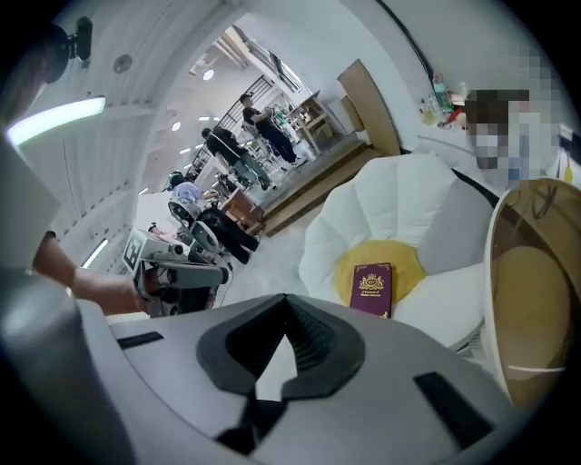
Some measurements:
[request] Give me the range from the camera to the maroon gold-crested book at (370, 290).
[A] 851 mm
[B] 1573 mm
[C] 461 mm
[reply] C
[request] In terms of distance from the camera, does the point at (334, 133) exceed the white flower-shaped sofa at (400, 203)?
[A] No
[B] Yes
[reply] B
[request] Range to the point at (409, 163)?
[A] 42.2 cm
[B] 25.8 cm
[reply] A
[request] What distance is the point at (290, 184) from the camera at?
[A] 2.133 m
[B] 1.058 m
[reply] A
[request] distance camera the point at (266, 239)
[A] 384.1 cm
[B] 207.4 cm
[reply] B
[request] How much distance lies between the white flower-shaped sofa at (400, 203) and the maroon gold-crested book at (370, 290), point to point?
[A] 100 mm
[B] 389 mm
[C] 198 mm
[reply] B
